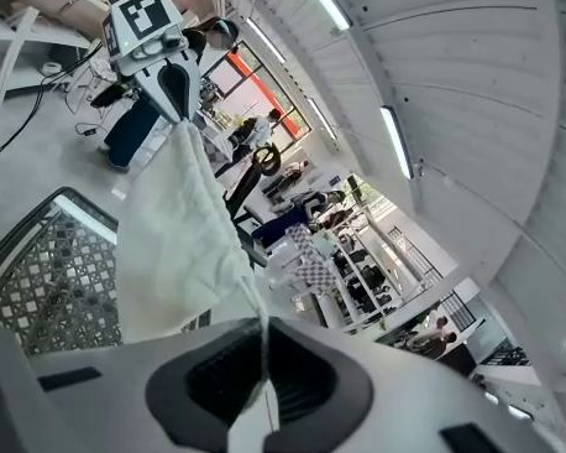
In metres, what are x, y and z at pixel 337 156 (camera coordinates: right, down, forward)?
(1.477, -1.851, 4.717)

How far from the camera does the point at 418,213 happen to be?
3432mm

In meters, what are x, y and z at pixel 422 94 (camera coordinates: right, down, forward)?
(1.592, -1.468, 1.583)

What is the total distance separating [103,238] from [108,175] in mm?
1443

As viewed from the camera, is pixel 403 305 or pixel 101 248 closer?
pixel 101 248

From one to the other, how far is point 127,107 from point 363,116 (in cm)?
401.7

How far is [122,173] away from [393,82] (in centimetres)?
324.6

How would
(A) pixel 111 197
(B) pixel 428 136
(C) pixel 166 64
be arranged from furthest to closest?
(B) pixel 428 136 → (A) pixel 111 197 → (C) pixel 166 64

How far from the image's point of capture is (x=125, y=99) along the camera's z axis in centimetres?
198.2

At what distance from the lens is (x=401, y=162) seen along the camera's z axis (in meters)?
2.40

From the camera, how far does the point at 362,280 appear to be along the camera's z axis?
309.2 cm

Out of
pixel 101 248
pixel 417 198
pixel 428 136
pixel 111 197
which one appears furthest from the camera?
pixel 417 198

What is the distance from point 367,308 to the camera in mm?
3298

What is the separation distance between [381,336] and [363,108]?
384.5cm

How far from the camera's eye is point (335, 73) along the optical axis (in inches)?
107.51

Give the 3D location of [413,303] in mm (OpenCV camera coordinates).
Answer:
(2221, 1296, 2703)

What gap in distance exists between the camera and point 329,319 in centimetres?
310.1

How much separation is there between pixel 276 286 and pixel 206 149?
6.796ft

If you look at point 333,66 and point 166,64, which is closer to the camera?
point 166,64

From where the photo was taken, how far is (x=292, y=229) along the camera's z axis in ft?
9.52

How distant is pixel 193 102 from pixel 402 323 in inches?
146.59

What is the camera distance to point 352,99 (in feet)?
9.75

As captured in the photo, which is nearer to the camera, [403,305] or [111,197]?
[111,197]
